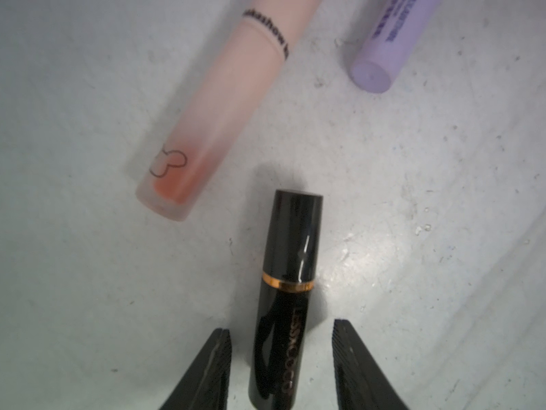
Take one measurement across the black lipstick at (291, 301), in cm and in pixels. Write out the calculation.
Physical span ≈ 1.8 cm
Edges: (259, 298), (309, 304)
Span in pixels = √((309 - 259)² + (304 - 298)²) = 50 px
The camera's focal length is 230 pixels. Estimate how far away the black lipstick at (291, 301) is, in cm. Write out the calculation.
Depth = focal length × physical span / span in pixels = 230 × 1.8 / 50 = 8.3 cm
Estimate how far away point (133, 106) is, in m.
0.077
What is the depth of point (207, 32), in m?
0.077
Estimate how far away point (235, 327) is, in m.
0.094
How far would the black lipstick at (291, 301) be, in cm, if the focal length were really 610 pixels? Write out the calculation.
Depth = focal length × physical span / span in pixels = 610 × 1.8 / 50 = 22.0 cm
